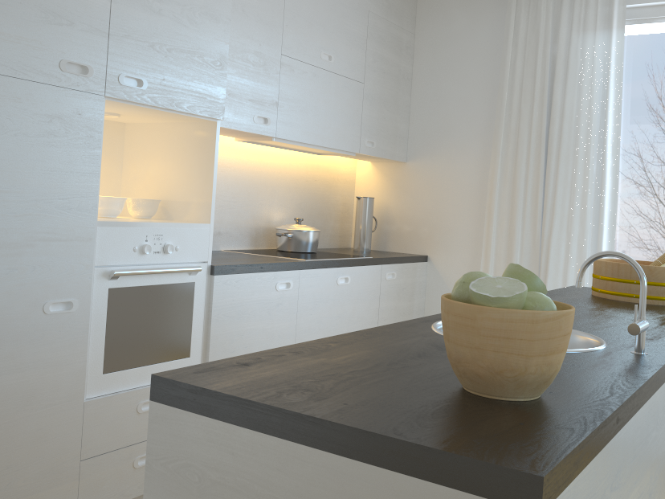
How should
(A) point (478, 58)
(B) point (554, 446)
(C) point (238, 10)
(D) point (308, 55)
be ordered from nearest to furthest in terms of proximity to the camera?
(B) point (554, 446)
(C) point (238, 10)
(D) point (308, 55)
(A) point (478, 58)

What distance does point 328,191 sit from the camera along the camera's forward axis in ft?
15.2

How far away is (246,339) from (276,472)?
221 cm

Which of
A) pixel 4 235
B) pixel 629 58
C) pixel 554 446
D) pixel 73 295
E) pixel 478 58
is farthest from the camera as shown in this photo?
pixel 478 58

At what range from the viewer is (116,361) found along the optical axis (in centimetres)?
259

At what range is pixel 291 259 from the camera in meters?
3.51

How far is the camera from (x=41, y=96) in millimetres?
2211

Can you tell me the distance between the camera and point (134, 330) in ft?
8.69

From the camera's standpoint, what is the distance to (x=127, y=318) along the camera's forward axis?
8.58ft

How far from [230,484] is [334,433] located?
0.20 m

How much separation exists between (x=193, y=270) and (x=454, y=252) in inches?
84.3

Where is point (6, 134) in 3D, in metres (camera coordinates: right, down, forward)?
(-0.98, -0.35, 2.13)

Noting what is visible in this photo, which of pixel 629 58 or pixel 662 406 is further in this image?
pixel 629 58

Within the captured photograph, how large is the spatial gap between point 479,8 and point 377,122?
98 cm

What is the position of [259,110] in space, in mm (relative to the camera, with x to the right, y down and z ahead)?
(-354, -669, 3394)

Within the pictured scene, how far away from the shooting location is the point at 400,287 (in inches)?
170

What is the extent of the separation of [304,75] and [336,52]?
33 centimetres

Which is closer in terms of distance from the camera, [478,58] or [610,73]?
[610,73]

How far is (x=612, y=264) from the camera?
2615 millimetres

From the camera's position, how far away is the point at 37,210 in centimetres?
224

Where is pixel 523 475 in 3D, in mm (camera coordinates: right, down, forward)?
(206, 242, 780)

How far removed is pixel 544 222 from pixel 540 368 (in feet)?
10.5

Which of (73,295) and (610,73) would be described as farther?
(610,73)
